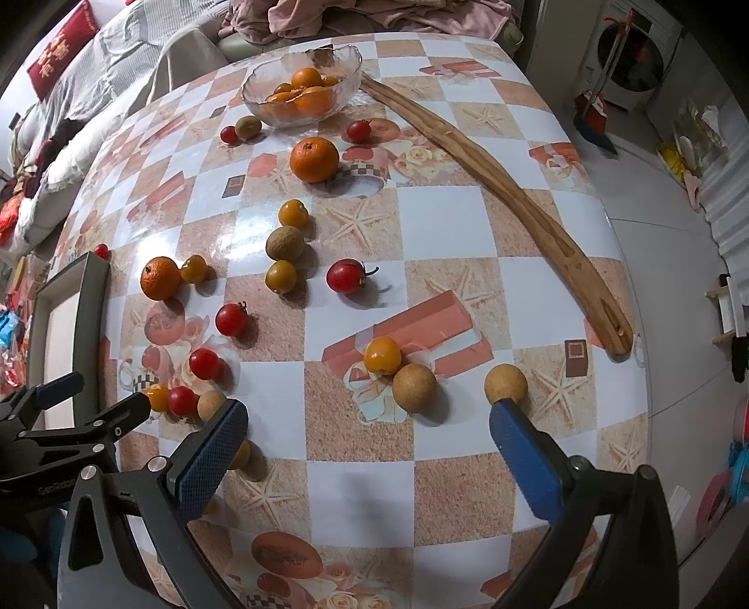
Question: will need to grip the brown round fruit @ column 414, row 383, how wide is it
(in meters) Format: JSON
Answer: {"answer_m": 0.025}

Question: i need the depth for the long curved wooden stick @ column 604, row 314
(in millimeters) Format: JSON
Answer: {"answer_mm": 150}

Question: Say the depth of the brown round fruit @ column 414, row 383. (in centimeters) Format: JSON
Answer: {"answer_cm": 14.6}

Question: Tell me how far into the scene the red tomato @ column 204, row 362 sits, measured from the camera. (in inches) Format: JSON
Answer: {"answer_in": 6.5}

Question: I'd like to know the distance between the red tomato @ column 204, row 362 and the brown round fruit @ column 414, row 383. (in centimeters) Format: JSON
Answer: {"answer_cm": 13.2}

